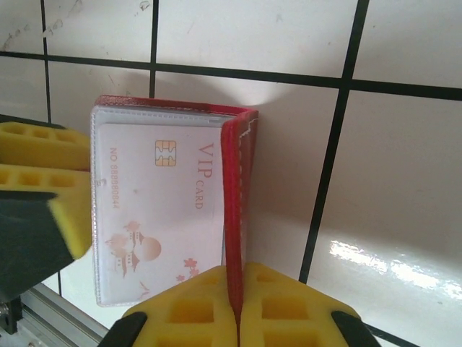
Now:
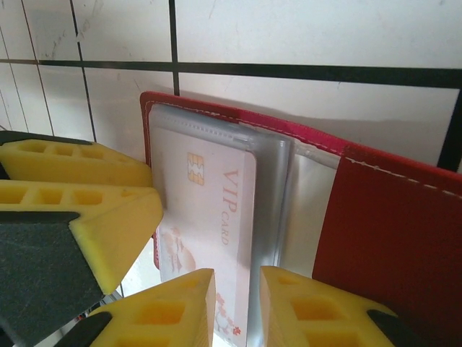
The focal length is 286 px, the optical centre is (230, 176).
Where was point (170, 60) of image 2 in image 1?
[148, 61]
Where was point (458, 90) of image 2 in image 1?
[339, 90]
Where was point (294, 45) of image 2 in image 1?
[249, 58]
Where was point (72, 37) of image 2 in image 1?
[37, 32]
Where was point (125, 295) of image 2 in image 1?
[65, 291]
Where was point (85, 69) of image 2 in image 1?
[49, 62]
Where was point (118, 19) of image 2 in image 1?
[98, 23]
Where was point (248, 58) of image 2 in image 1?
[216, 64]
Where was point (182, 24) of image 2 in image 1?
[163, 35]
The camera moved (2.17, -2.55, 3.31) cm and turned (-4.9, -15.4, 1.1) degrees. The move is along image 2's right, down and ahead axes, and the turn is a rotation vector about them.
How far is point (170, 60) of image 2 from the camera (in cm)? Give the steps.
Match in image 1: (148, 61)
Lens distortion: small
Corrected for the turn = (148, 61) rotated by (4.9, 15.4, -1.1) degrees = (223, 38)
Disparity in x = 223 − 170 = 53 px
Pixels from centre = 223 − 230 = -7 px
Depth = (focal length × move right − pixels from centre × move ahead) / disparity = (286 × 2.17 − (-7) × 3.31) / 53 = (620.62 − (-23.17)) / 53 = 643.79 / 53 = 12.1 cm
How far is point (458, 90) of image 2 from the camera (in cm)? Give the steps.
Match in image 1: (339, 90)
Lens distortion: small
Corrected for the turn = (339, 90) rotated by (4.9, 15.4, -1.1) degrees = (443, 43)
Disparity in y = 43 − 90 = -47 px
Pixels from centre = 43 − 176 = -133 px
Depth = (focal length × move down − pixels from centre × move ahead) / disparity = (286 × (-2.55) − (-133) × 3.31) / (-47) = (-729.3 − (-440.23)) / (-47) = -289.07 / (-47) = 6.2 cm
